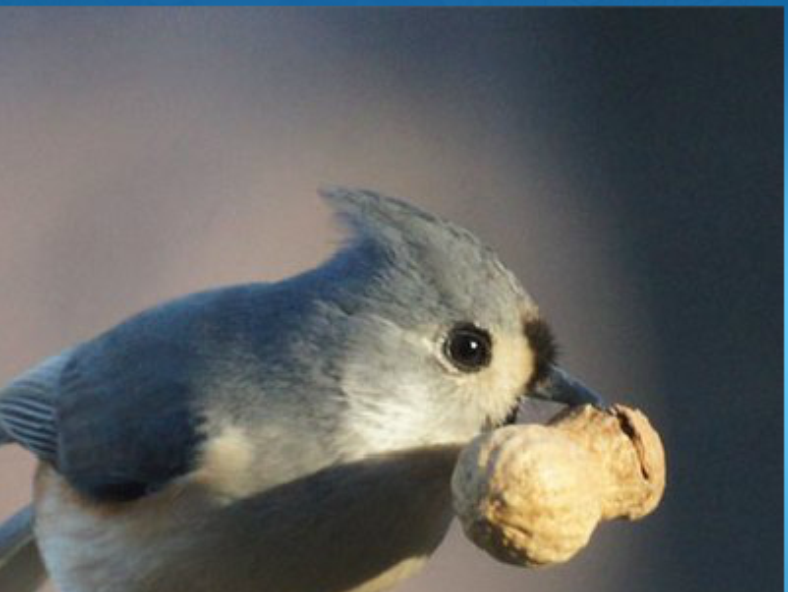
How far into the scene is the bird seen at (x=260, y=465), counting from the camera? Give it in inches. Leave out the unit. 17
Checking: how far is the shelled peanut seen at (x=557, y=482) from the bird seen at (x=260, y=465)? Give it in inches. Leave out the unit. 2
